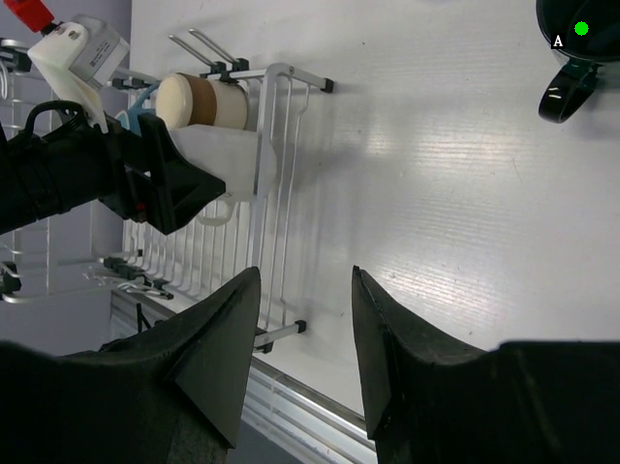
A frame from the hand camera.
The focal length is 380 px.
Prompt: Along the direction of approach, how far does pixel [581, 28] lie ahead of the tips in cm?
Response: Around 22.3 centimetres forward.

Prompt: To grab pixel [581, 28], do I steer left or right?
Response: Going by the photo, right.

